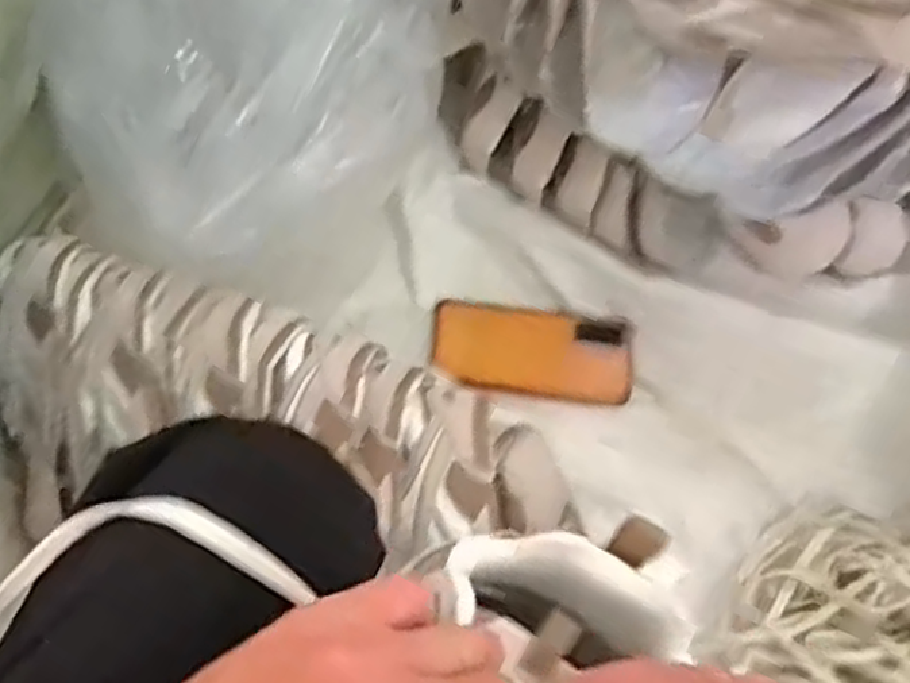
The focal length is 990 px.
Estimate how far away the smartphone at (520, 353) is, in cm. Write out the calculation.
Edges: (431, 339), (633, 367)
Actual size across the view ≈ 17.2 cm
Apparent size = √((633 − 431)² + (367 − 339)²) = 204 px
Depth = focal length × actual size ÷ apparent size = 990 × 17.2 ÷ 204 = 83.5 cm
